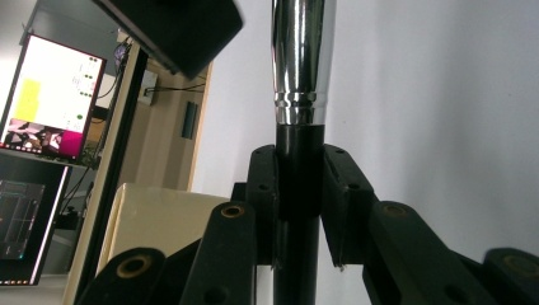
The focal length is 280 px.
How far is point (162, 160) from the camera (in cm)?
141.9
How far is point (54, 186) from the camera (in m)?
1.44
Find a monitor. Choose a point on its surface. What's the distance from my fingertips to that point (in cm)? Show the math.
Where the fingertips would meet: at (293, 170), depth ≈ 11.4 cm
Monitor: at (59, 73), depth ≈ 146.2 cm
Forward = object depth − fingertip depth = 146.2 − 11.4 = 134.8 cm
Right of the fingertips ≈ -113.7 cm
Down from the fingertips ≈ -43.1 cm
Total distance = √(forward² + right² + down²) = √(134.8² + (-113.7)² + (-43.1)²) = 181.5 cm
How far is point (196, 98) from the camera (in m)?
1.58
